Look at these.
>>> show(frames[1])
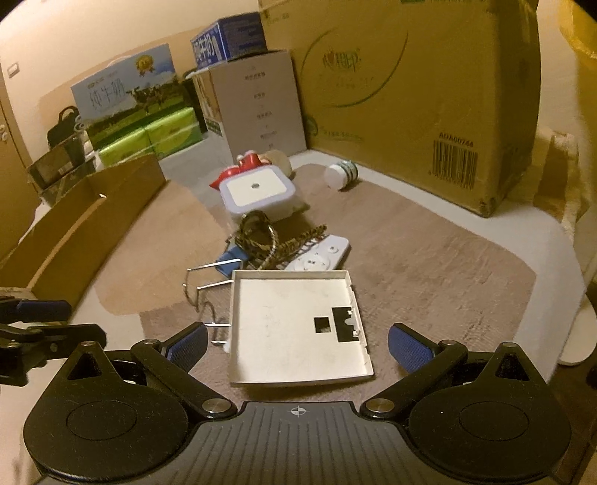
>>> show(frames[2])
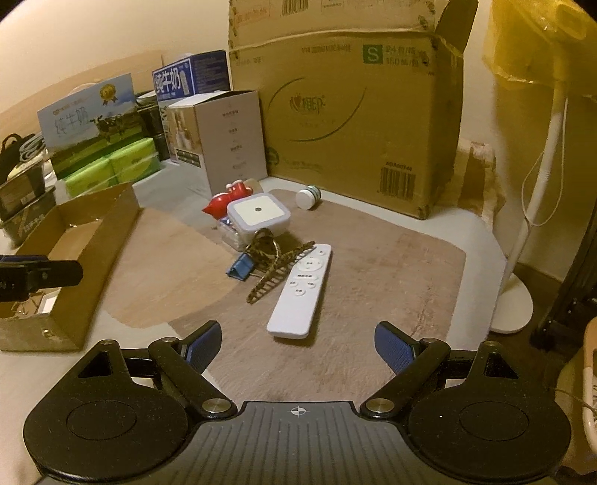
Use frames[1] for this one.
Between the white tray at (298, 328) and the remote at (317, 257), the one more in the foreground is the white tray.
